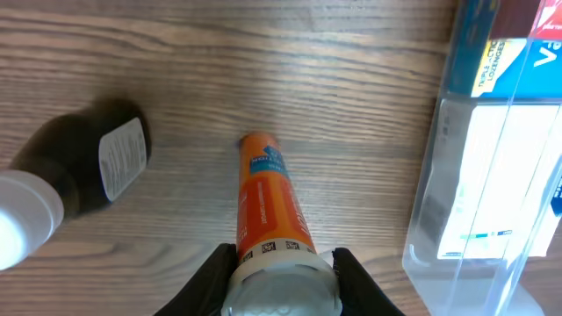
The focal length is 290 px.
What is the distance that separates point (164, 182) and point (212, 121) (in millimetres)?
58

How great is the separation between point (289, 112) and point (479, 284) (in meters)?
0.24

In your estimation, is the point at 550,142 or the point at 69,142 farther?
the point at 550,142

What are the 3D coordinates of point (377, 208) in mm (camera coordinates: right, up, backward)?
(76, -40, -229)

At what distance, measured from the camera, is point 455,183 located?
0.18 m

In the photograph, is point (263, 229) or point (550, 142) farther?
point (550, 142)

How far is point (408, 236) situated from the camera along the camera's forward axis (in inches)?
9.48

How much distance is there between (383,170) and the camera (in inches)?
8.55

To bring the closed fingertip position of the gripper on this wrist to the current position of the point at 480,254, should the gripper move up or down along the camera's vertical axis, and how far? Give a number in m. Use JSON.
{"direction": "down", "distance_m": 0.033}

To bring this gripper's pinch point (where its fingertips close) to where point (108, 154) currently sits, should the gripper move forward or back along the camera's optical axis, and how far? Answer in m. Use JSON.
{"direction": "forward", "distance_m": 0.045}

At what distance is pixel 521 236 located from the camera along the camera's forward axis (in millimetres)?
194

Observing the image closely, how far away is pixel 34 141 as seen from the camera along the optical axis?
12.4 cm

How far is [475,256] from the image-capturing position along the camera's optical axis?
0.648ft

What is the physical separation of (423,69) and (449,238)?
11.5cm

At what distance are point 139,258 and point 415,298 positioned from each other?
25.1cm

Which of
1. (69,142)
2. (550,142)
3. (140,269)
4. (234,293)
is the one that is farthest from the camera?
(140,269)

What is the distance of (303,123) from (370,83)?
0.171ft

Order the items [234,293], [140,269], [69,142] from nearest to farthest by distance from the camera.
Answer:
[234,293] → [69,142] → [140,269]

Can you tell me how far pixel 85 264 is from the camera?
22.8 centimetres

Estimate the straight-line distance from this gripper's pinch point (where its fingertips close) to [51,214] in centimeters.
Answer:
8.5

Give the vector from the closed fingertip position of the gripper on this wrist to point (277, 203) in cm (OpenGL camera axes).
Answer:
(-0.1, 1.7, -1.4)

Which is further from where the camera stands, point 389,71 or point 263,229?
point 389,71

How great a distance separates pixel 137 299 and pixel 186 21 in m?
0.23

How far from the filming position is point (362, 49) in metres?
0.18

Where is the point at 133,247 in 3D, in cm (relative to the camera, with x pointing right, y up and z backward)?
(-11.9, -7.0, -22.6)

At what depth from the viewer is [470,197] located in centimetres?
17.9

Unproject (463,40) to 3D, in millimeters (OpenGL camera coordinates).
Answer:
(112, 73, -174)
